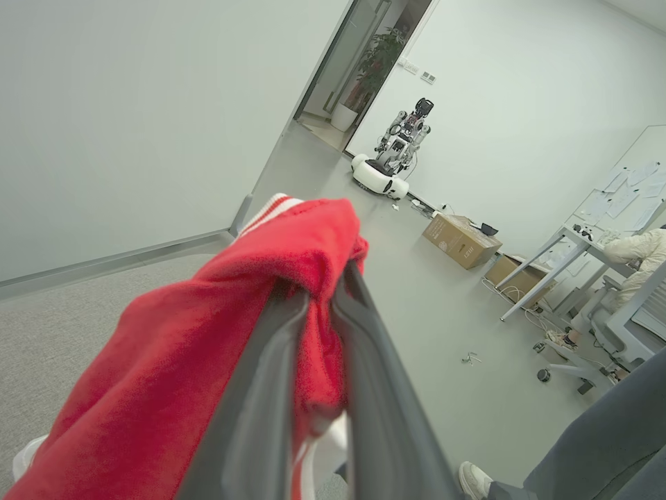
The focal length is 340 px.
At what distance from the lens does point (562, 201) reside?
327.4 centimetres

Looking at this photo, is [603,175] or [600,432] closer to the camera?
[600,432]

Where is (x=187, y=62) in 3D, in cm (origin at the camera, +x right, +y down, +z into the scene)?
(-31.0, -40.4, 69.0)

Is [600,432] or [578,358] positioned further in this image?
[578,358]

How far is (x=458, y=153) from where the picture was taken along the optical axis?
3.49 m

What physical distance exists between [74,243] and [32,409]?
0.60m

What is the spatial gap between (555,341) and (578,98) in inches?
85.03

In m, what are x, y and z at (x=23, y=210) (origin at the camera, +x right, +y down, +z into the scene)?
(-0.599, -0.077, 0.600)

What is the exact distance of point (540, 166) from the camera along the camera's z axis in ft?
10.70

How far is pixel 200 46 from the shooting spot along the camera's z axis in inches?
27.27

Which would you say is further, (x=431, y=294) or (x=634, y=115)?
(x=634, y=115)

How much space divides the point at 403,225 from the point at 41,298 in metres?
3.01

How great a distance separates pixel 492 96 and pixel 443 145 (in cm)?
60.8

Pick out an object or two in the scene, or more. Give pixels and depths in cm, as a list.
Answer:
- cardboard box [460,239]: 297.3 cm

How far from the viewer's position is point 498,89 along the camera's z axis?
10.572 ft

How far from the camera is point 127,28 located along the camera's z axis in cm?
54.0

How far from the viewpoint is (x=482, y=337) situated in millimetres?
2125

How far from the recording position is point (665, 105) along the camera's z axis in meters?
2.92
